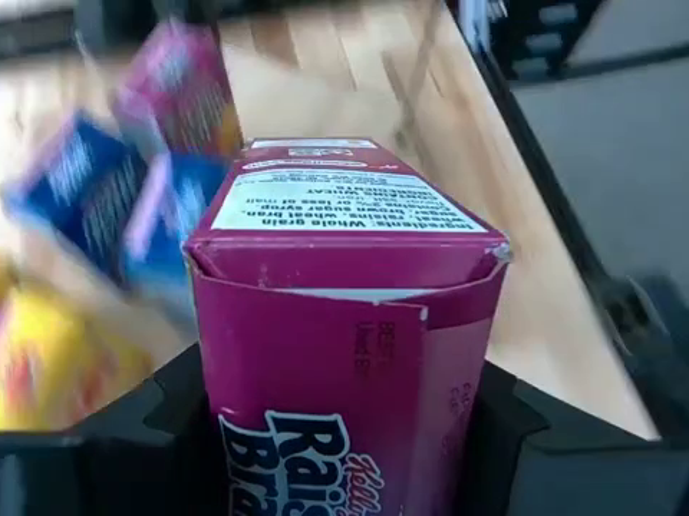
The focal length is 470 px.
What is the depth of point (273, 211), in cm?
7.3
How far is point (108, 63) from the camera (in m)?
0.537
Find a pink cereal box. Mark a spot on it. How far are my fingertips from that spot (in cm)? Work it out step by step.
Where the fingertips would meet: pixel (326, 342), depth ≈ 11.0 cm
Pink cereal box: pixel (345, 344), depth ≈ 6.1 cm
Ahead = object depth − fingertip depth = 6.1 − 11.0 = -4.9 cm
Right of the fingertips ≈ -0.2 cm
Down from the fingertips ≈ -0.8 cm
Straight-line distance = √(ahead² + right² + down²) = √((-4.9)² + (-0.2)² + (-0.8)²) = 5.0 cm
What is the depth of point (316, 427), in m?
0.066
